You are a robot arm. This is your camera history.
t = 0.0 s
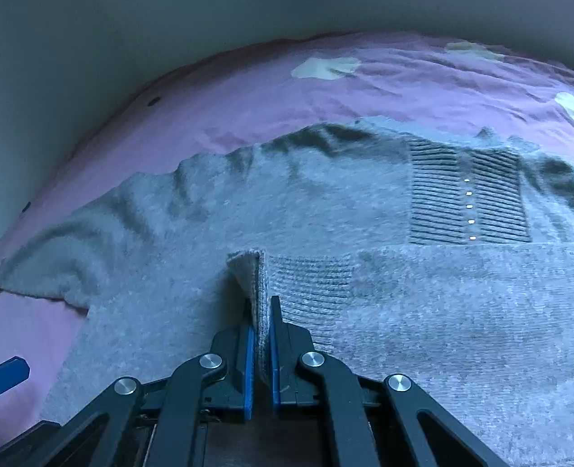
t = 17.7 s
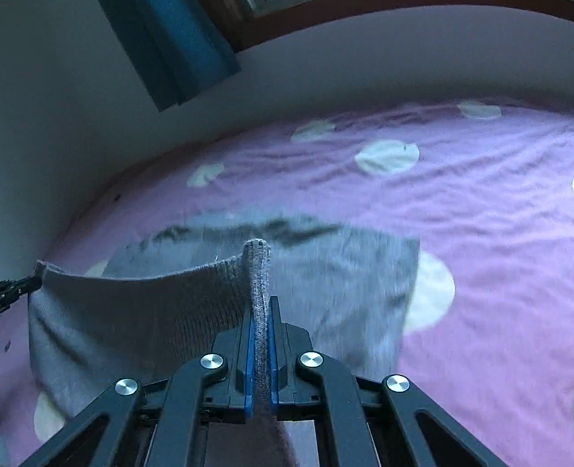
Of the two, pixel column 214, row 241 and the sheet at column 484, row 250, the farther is pixel column 214, row 241.
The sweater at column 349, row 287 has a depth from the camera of 0.248 metres.
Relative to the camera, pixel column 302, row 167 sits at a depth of 0.460 metres.
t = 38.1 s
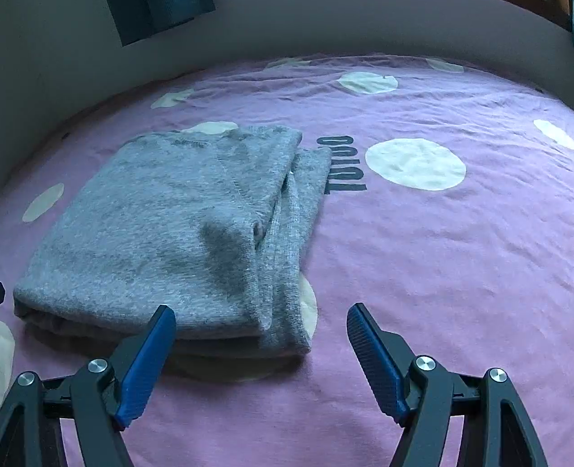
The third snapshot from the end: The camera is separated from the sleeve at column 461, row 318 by 0.101 metres.
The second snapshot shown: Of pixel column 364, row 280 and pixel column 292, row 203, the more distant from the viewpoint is pixel column 292, row 203.
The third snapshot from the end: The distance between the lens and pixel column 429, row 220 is 0.142 metres.
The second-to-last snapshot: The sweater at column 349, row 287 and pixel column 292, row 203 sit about 0.181 metres from each other.
